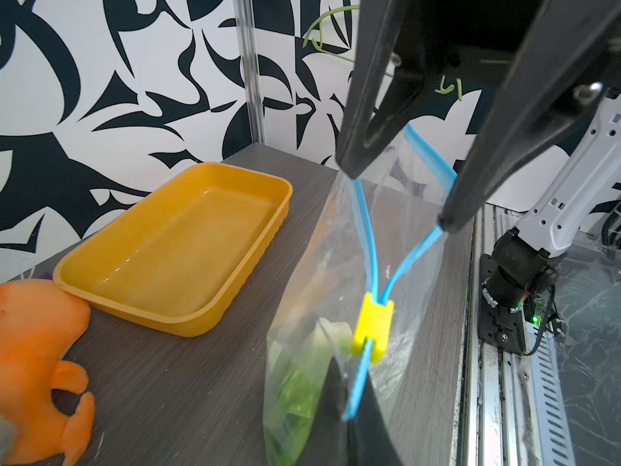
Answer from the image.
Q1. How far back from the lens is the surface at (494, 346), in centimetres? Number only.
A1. 38.9

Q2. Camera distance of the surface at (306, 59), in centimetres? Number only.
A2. 69.4

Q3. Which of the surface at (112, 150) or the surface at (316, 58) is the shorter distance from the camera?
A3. surface at (112, 150)

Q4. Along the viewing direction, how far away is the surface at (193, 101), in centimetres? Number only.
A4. 68.3

